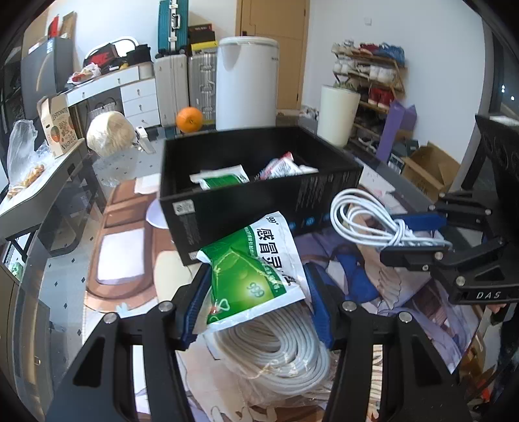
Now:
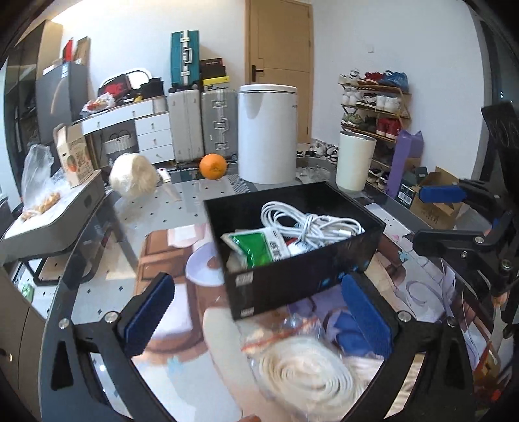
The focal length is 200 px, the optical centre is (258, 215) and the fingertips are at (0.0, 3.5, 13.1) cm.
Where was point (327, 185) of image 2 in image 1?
[301, 128]
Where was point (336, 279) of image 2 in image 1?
[304, 224]
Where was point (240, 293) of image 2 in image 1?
[183, 226]
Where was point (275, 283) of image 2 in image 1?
[224, 214]
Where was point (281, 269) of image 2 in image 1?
[227, 197]
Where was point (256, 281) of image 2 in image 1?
[199, 212]
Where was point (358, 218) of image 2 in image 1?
[332, 161]
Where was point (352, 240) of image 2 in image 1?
[319, 176]
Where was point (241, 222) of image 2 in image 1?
[205, 163]
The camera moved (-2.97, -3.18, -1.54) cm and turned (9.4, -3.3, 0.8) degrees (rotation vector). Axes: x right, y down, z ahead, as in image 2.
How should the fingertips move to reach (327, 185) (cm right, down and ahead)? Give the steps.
Same point in image 1: (301, 128)
Lens distortion: too large to triangulate
Estimated depth ≈ 27.0 cm
Right of the camera ≈ 9.8 cm
Down from the camera ≈ -4.3 cm
Offset = (right, down, depth) - fingertips = (9.8, -4.3, 27.0) - (0.0, 3.5, 13.1) = (9.8, -7.8, 13.9) cm
Between the fingers? no
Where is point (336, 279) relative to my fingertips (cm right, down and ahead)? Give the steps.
Same point in image 1: (304, 224)
Lens distortion: too large to triangulate
Estimated depth ≈ 19.8 cm
Right of the camera ≈ 8.5 cm
Down from the camera ≈ 6.9 cm
Offset = (right, down, depth) - fingertips = (8.5, 6.9, 19.8) - (0.0, 3.5, 13.1) = (8.5, 3.4, 6.7) cm
Between the fingers? no
